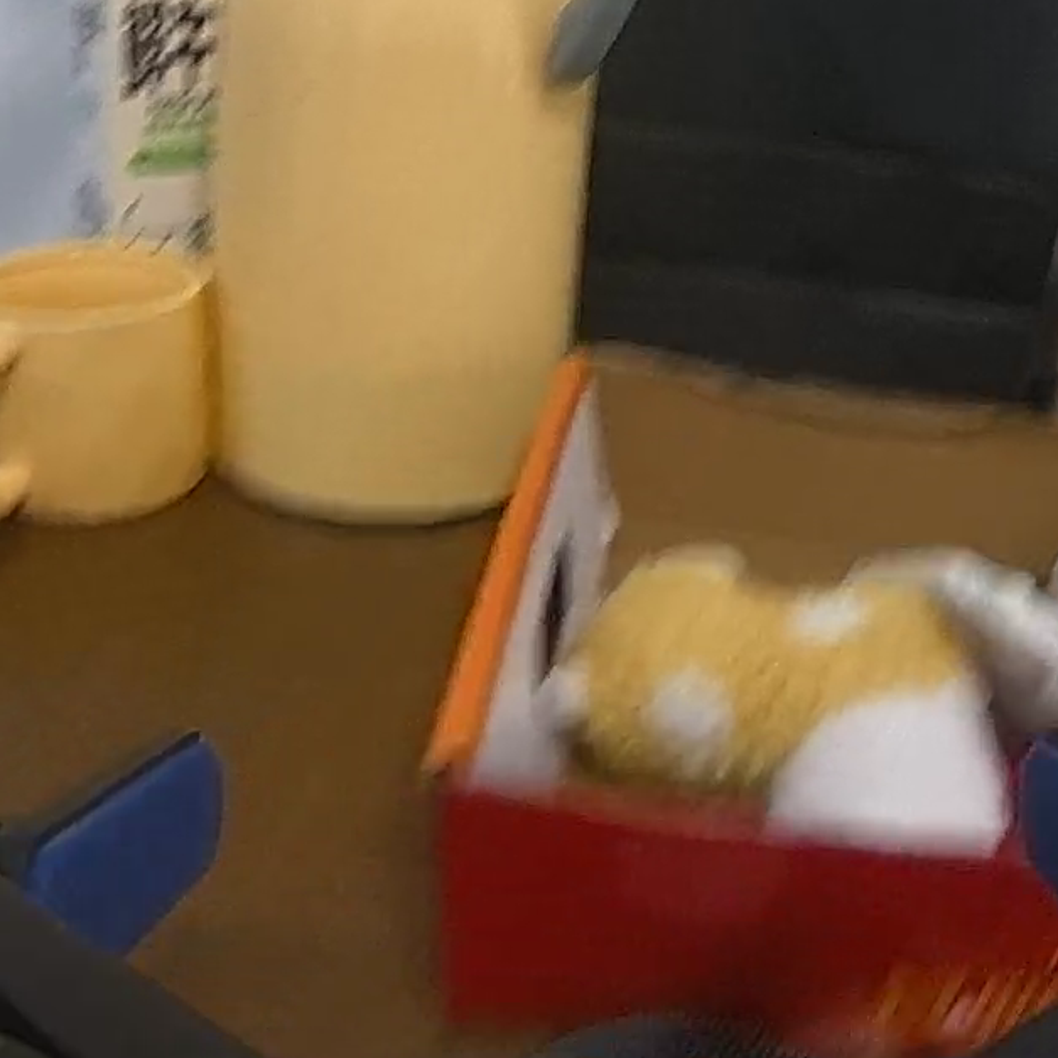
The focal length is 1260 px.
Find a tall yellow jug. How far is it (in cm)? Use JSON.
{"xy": [414, 113], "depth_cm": 39.9}
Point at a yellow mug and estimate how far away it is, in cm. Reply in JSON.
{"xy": [76, 409], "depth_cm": 40.5}
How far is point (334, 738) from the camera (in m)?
0.333
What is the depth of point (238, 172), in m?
0.418
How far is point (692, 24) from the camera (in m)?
0.535
